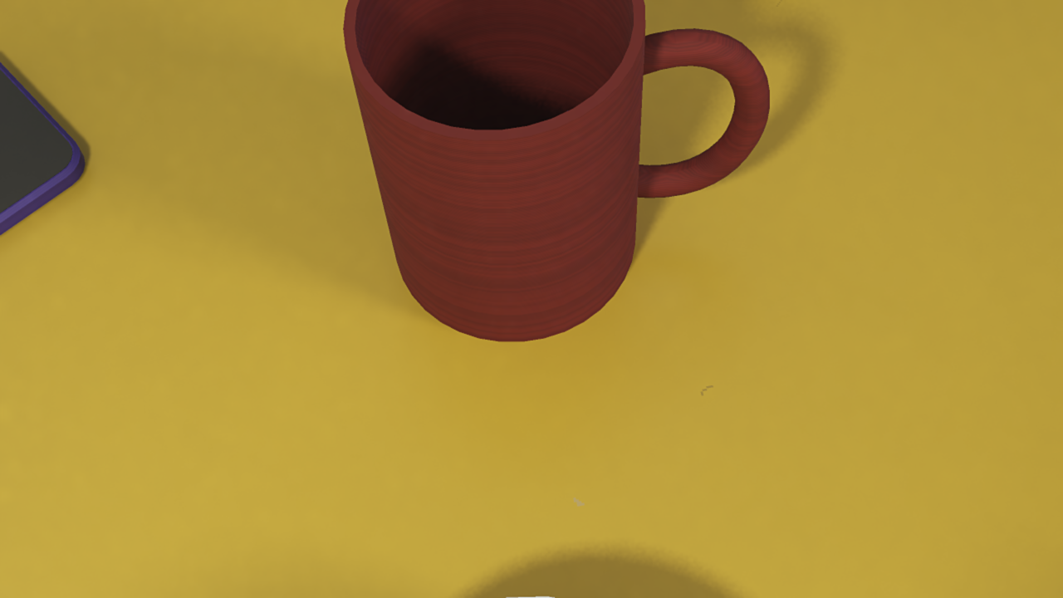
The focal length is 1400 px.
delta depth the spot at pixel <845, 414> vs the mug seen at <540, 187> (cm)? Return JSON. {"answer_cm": 5.5}
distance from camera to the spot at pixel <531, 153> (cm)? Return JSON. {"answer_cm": 34.2}
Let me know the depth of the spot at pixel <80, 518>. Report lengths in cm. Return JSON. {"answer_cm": 40.4}
